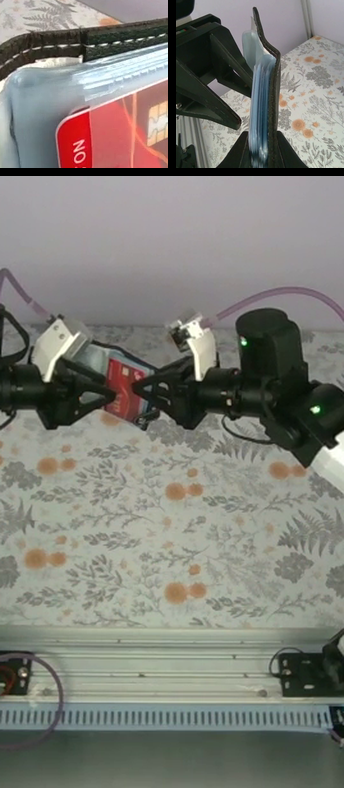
Pick the nearer of point (9, 142) and point (76, 5).
A: point (9, 142)
B: point (76, 5)
A: point (9, 142)
What is the distance between the camera and point (33, 153)?
A: 15.2 cm
B: 7.6 cm
B: 7.6 cm
How far does point (26, 148) lie from the point of view of this shot?
A: 11.0 cm
B: 7.6 cm
B: 7.6 cm
Can you tell how far point (125, 158) is from the camera?
A: 8.5 cm
B: 12.4 cm
A: 8.5 cm
Does the gap between the lens and point (109, 56) exceed 20 cm?
A: No
B: Yes
A: No
I want to know how far point (9, 142) is from point (136, 50).
A: 0.9 cm
B: 3.3 cm
C: 1.4 cm
D: 2.2 cm
B: 3.3 cm
Estimate, in the real 3D scene, the distance from point (33, 153) to point (26, 148). [cm]
0.2 cm.
